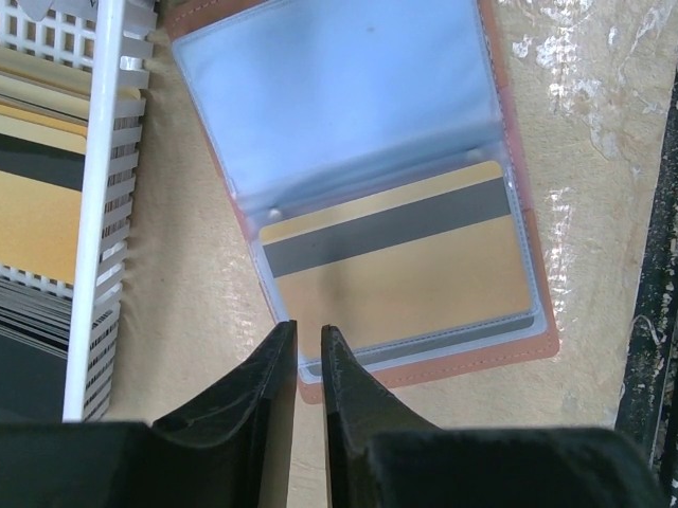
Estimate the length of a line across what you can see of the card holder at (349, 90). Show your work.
Actual size ≈ 10.2 cm
Edge pixels: (235, 206), (517, 149)
Size in pixels = sqrt((517 - 235)^2 + (206 - 149)^2) = 288 px
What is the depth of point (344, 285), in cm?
16.6
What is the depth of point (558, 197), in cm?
15.8
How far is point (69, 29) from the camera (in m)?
0.161
